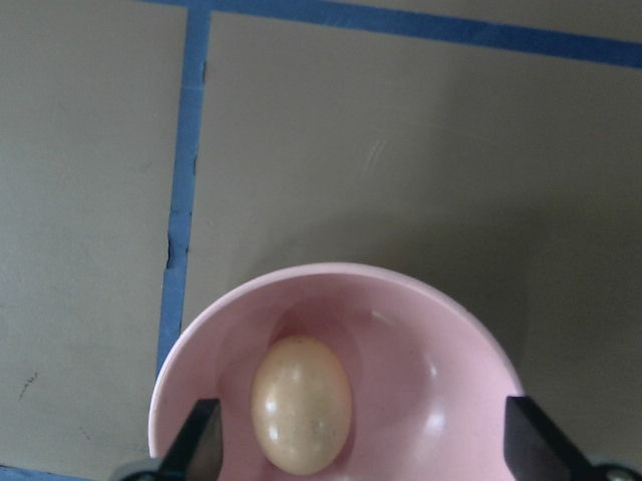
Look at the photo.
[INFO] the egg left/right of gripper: Left.
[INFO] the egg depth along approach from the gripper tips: 2.4 cm.
